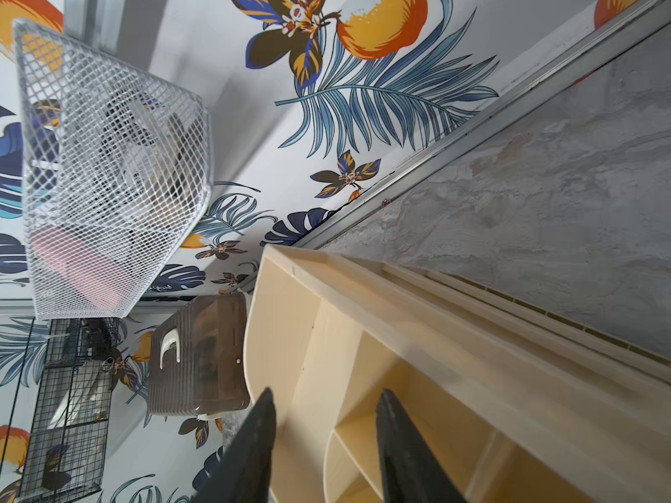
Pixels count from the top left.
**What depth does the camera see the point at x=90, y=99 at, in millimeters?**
Approximately 193 millimeters

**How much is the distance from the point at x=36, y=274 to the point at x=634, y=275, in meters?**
Approximately 0.556 meters

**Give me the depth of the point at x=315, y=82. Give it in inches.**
Approximately 12.6 inches

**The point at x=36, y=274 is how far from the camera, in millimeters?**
Approximately 264 millimeters

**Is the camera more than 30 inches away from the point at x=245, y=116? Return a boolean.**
False

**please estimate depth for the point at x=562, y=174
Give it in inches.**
Approximately 12.2 inches

